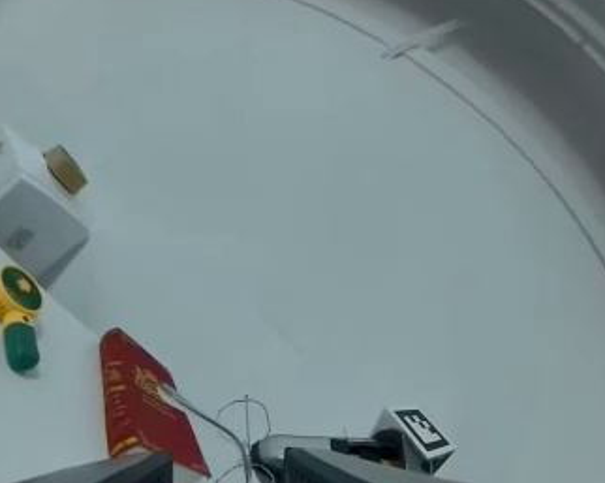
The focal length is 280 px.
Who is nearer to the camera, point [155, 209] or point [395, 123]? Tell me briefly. Going with point [155, 209].
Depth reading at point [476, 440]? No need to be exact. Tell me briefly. About 58 cm from the camera.
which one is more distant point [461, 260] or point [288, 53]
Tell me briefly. Probably point [288, 53].
